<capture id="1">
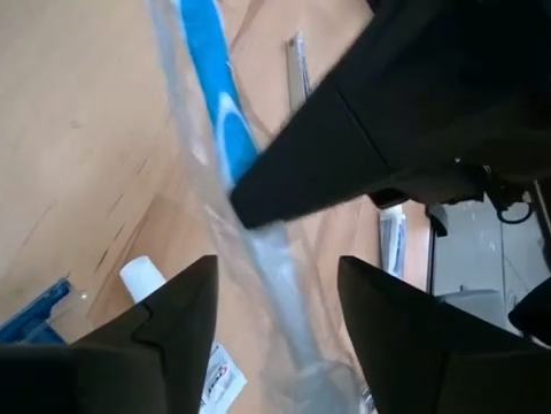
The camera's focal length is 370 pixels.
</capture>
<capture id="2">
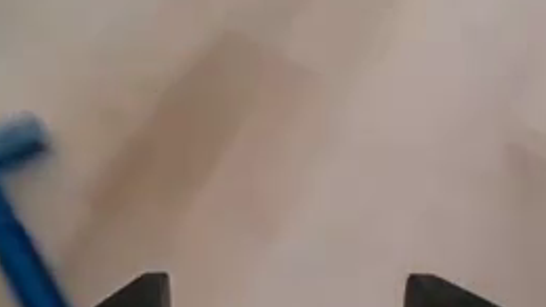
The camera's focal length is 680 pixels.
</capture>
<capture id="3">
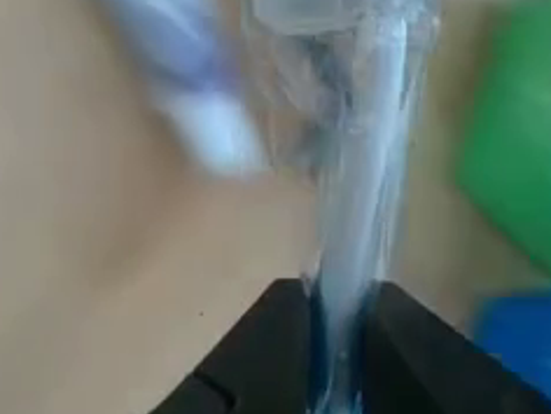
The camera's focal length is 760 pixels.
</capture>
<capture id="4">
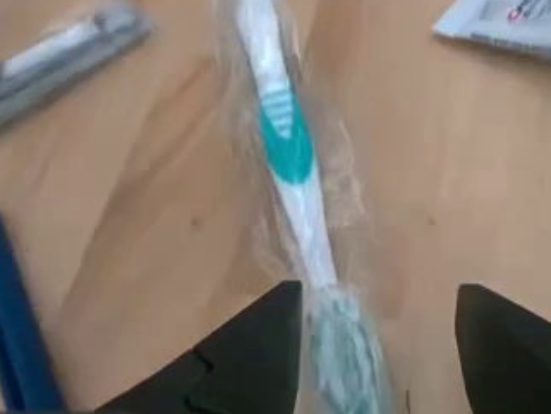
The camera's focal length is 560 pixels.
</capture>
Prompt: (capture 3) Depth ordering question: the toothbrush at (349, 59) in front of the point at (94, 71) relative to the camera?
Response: yes

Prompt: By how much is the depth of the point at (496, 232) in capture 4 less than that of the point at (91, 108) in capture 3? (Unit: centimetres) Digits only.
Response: 7

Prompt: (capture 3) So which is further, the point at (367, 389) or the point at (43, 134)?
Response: point at (43, 134)

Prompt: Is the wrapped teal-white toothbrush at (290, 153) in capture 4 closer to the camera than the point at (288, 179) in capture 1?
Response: no

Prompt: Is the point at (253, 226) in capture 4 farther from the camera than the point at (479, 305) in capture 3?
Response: no

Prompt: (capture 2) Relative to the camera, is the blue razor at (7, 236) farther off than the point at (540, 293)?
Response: no

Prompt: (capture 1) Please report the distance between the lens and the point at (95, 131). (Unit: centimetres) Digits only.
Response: 18

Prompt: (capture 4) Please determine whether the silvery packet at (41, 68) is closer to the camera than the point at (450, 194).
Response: no

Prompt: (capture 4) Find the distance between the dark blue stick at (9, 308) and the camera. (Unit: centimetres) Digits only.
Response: 15

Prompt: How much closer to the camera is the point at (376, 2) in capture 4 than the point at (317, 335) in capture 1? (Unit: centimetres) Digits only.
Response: 10

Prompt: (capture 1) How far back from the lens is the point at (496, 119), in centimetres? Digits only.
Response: 8

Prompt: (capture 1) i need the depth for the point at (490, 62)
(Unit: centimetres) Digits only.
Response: 8

